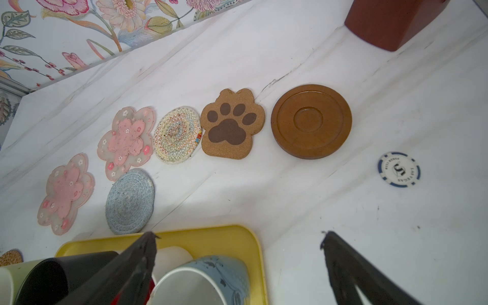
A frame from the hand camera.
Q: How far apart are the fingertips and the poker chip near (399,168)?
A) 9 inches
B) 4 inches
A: A
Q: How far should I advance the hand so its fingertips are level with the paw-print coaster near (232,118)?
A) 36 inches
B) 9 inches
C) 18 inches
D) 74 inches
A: B
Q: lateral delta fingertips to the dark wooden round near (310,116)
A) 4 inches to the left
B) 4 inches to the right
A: B
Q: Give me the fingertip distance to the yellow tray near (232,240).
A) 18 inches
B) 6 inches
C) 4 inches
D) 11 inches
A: B
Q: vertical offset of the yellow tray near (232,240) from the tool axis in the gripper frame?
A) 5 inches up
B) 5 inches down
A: B
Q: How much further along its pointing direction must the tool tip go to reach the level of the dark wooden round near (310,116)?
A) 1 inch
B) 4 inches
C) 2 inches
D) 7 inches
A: D
